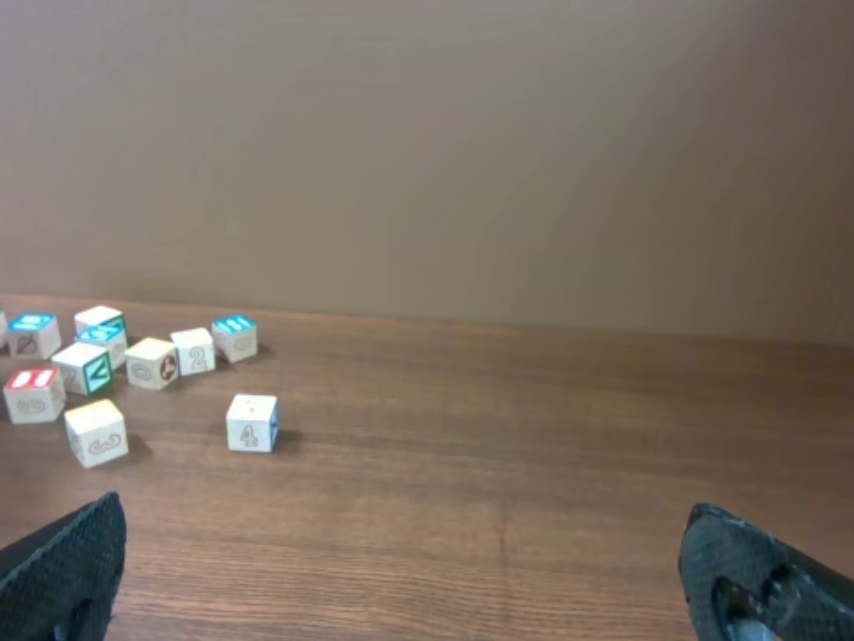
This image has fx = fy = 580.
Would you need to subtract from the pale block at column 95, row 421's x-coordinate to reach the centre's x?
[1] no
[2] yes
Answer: [1]
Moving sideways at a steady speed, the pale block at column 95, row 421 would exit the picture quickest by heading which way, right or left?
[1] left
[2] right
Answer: [1]
